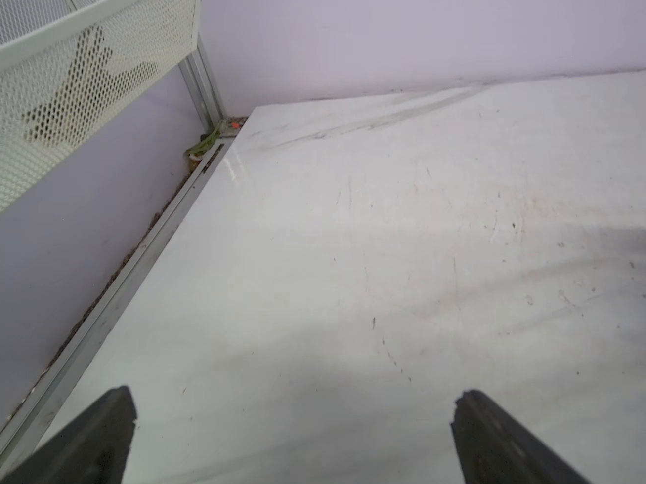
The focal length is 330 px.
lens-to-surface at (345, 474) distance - 180 millimetres
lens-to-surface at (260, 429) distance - 200 millimetres
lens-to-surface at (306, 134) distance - 412 millimetres
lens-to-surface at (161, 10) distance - 202 millimetres
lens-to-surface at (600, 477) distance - 164 millimetres
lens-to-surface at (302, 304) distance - 251 millimetres
